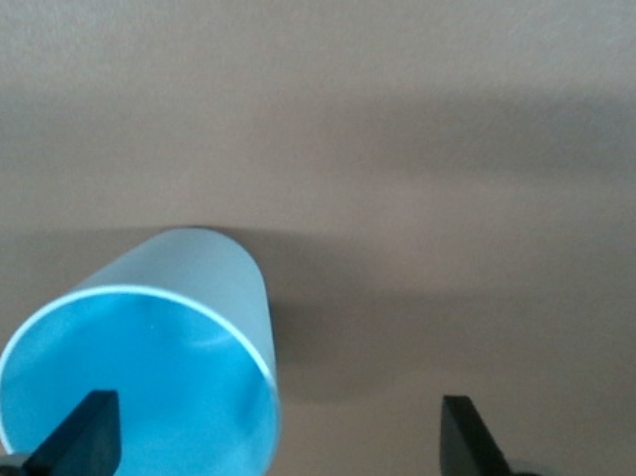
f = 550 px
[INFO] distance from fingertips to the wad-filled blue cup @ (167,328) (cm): 8.4
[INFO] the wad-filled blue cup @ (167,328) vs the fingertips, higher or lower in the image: higher
